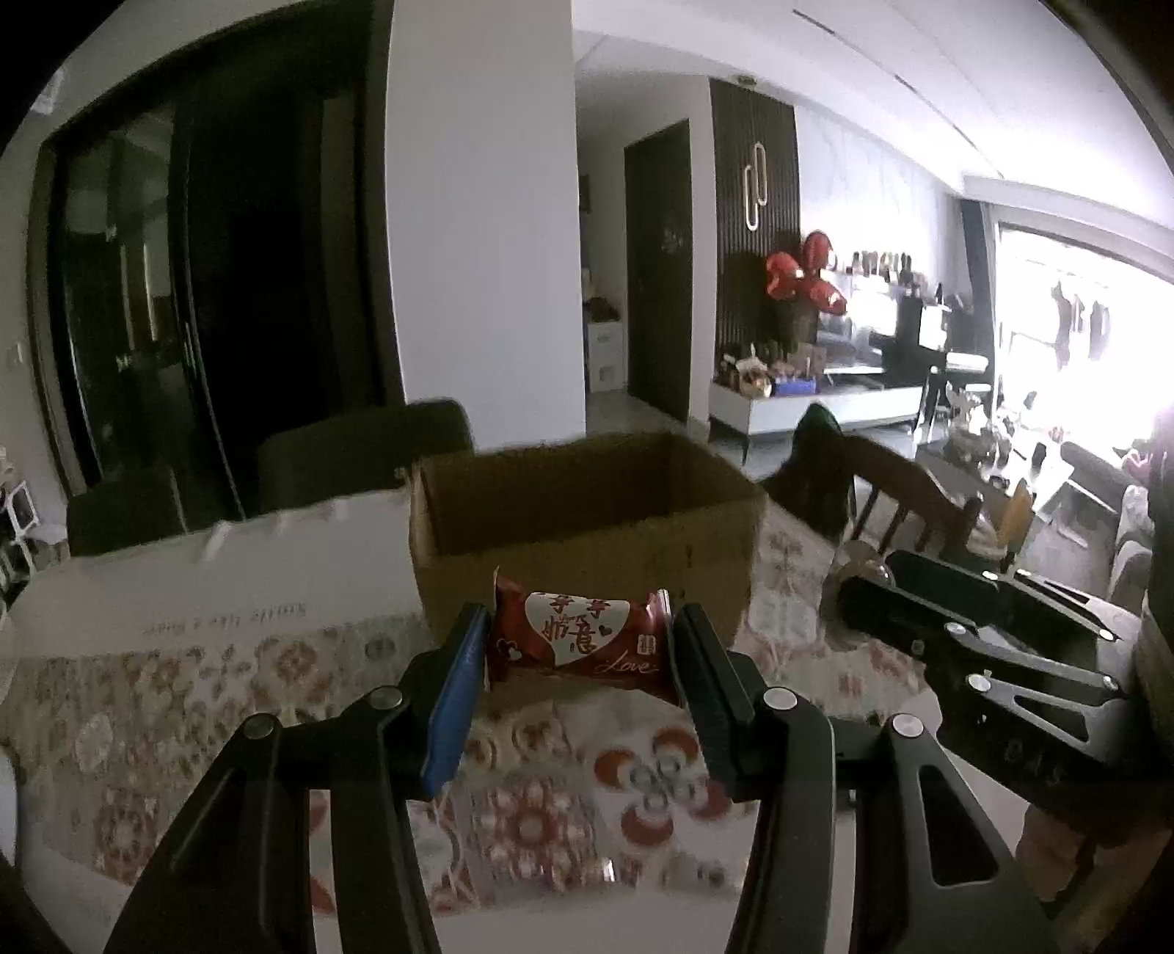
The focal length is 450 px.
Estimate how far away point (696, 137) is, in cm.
197.0
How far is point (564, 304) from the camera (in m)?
1.347
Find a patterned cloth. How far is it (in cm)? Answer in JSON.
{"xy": [593, 793], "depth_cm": 25.0}
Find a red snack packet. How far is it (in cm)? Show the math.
Pixel: (601, 641)
Edges: (492, 628), (668, 647)
Apparent span = sqrt((668 - 492)**2 + (647 - 628)**2) = 177 px
True span ~ 4.5 cm
Depth = focal length * true span / apparent span = 450 * 4.5 / 177 = 11.4 cm
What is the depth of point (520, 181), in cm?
110.8
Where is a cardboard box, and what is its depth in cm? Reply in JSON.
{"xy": [483, 511], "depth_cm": 37.8}
